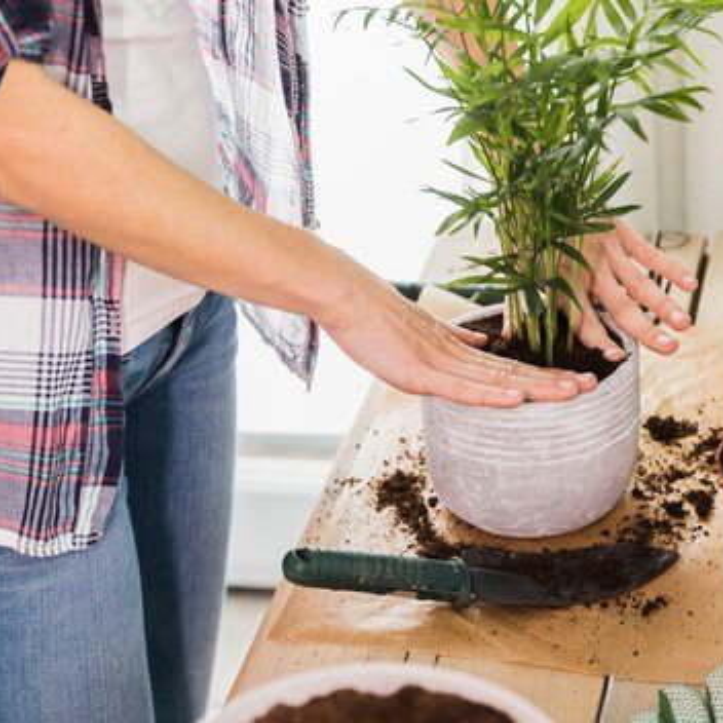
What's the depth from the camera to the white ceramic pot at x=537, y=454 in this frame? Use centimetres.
175.6cm
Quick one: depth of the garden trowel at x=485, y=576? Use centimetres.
172.8cm
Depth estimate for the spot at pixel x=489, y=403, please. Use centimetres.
171.3cm
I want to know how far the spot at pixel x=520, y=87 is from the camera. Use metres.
1.622m
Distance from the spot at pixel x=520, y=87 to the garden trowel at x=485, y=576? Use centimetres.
36.7cm
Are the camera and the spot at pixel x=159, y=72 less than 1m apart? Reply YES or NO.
NO
